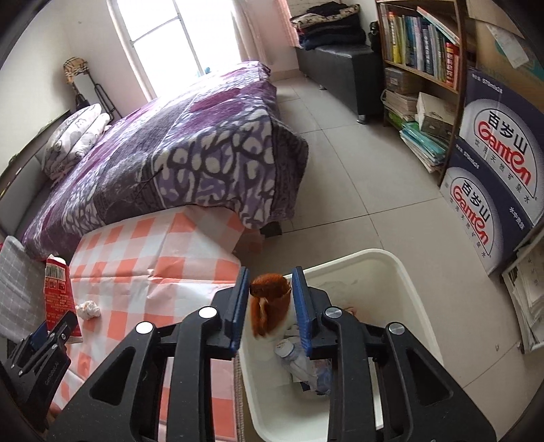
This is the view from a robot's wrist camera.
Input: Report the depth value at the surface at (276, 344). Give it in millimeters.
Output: 339 millimeters.
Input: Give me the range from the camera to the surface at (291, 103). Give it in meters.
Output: 1.322 meters.
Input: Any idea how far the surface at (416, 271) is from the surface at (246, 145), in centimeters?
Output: 51.8 centimeters.
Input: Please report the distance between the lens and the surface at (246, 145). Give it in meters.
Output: 0.384 meters.
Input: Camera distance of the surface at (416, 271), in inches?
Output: 17.7 inches.
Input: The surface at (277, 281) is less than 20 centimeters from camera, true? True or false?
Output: True.
